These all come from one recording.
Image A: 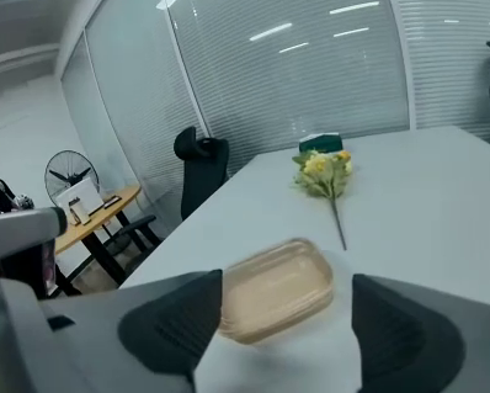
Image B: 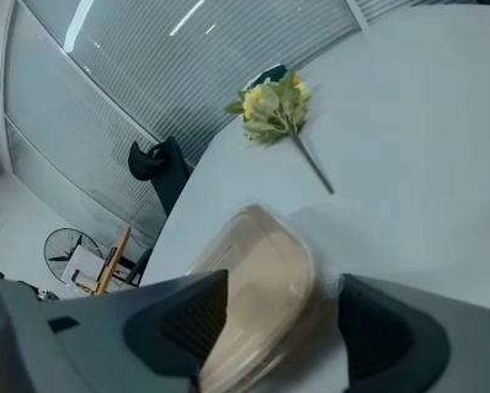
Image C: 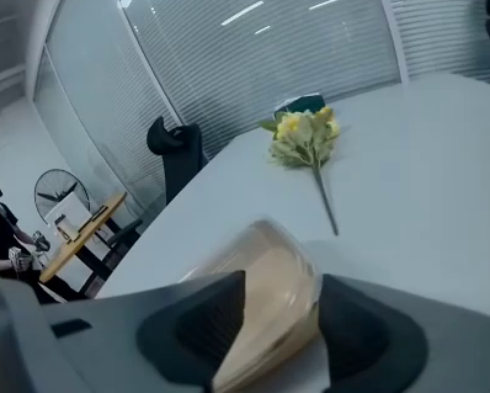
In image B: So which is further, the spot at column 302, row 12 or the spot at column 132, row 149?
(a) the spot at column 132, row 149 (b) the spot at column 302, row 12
a
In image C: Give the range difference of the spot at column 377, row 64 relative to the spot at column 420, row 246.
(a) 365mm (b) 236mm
a
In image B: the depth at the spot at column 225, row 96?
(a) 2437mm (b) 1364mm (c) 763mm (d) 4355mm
c
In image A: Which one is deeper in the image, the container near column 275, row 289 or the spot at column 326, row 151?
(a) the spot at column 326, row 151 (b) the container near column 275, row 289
a
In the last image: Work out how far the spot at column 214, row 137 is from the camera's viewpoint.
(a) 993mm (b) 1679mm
a
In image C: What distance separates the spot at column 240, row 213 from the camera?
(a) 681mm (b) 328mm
b
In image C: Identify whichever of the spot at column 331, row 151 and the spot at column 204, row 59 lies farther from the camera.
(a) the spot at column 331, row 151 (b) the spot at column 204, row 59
b
